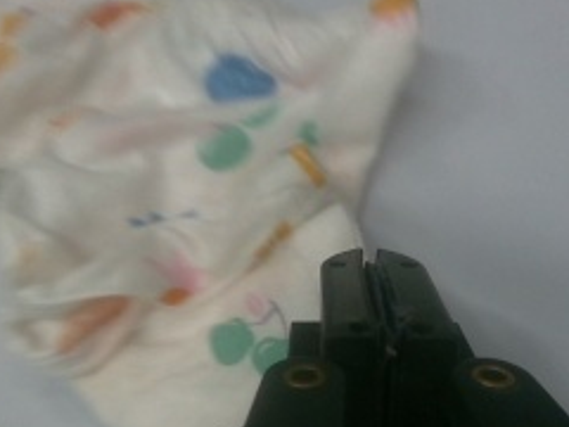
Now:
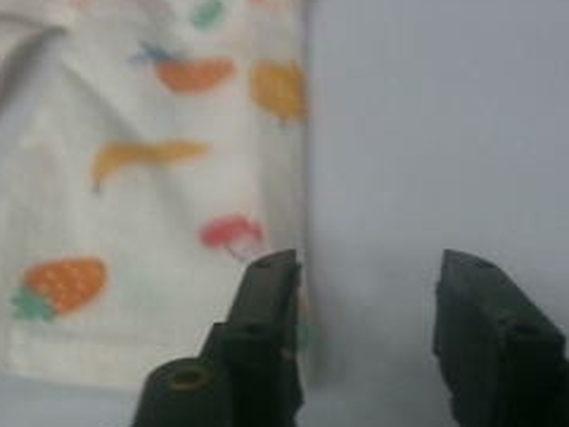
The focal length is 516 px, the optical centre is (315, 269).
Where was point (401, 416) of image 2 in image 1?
out of view
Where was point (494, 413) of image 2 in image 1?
on the gripper
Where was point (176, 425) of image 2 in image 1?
on the gripper
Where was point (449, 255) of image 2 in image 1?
moved
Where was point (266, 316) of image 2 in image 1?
on the gripper
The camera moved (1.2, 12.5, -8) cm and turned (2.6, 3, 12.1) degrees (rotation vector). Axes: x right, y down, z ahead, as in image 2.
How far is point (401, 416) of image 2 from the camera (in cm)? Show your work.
Same point in image 1: out of view, so can't triangulate
Depth ≈ 13.4 cm
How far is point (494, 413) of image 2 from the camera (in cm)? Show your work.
Same point in image 1: it moves with the camera, so can't triangulate
Depth ≈ 7.4 cm
